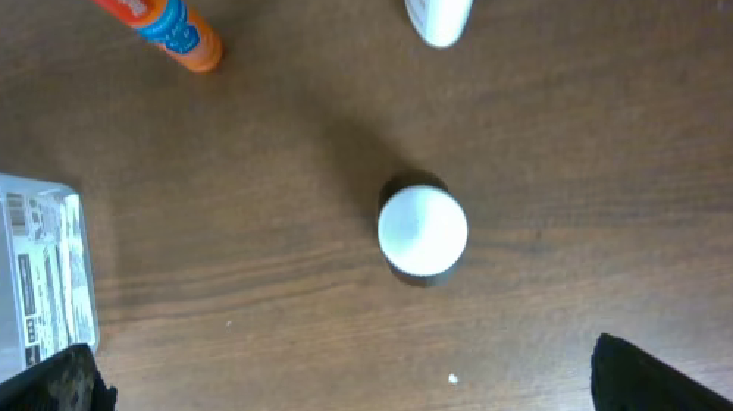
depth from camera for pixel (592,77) 268 millimeters.
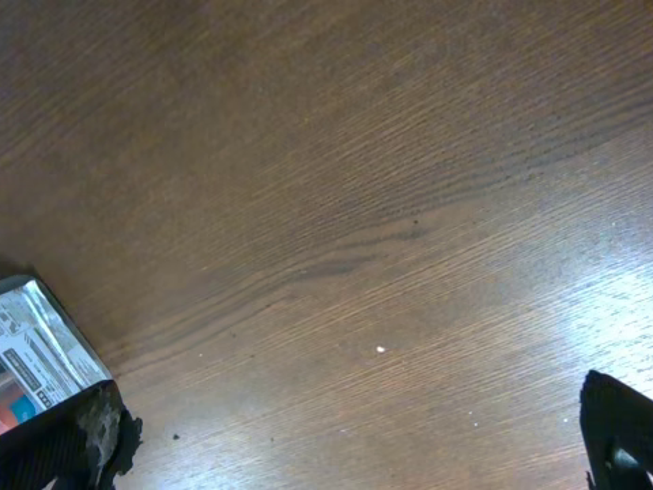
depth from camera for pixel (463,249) 275 millimeters.
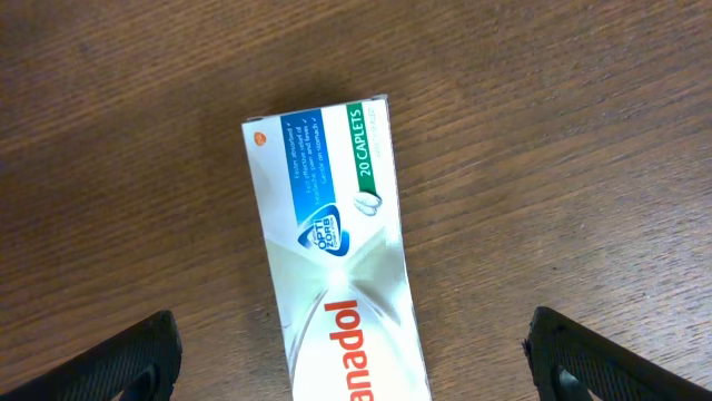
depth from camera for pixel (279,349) 162 millimeters.
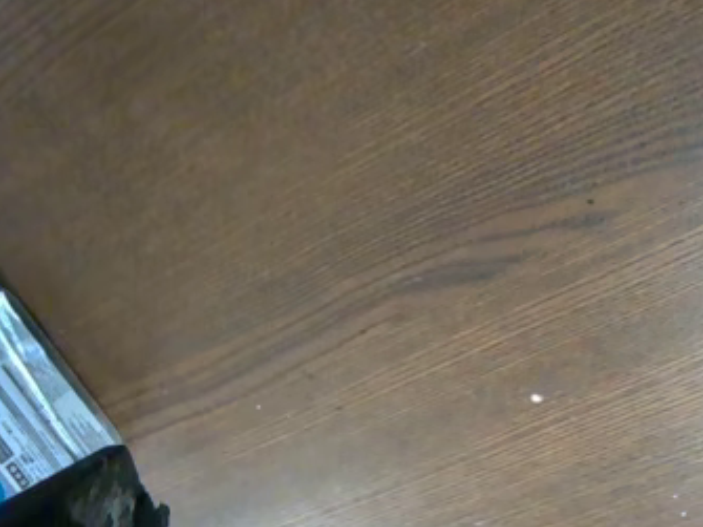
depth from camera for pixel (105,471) 90 millimeters.
